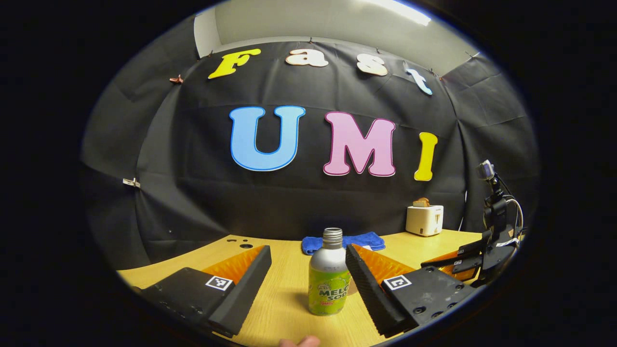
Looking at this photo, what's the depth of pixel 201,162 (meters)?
Its depth is about 0.525 meters.
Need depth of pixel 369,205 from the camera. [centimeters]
Close to 65.6 centimeters.
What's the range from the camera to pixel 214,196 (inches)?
Its depth is about 21.6 inches.
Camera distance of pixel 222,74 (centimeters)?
The depth is 53.0 centimeters.
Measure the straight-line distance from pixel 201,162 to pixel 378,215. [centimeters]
83.2 centimeters or so.
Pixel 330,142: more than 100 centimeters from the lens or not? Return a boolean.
False
